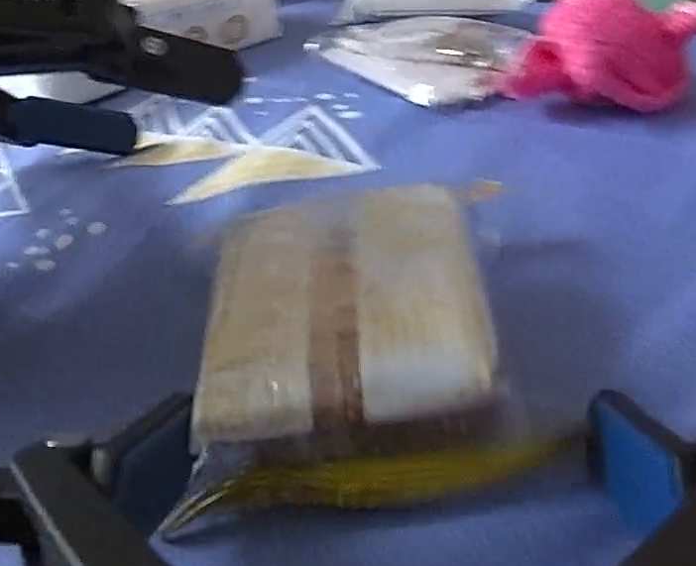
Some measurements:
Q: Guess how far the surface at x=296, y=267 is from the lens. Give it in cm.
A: 14.7cm
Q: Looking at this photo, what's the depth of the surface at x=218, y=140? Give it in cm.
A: 29.5cm
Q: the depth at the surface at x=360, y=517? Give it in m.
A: 0.140m
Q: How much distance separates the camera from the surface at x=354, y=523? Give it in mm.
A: 139mm
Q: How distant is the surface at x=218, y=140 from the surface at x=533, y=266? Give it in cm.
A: 15.0cm
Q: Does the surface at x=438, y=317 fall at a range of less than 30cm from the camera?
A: Yes
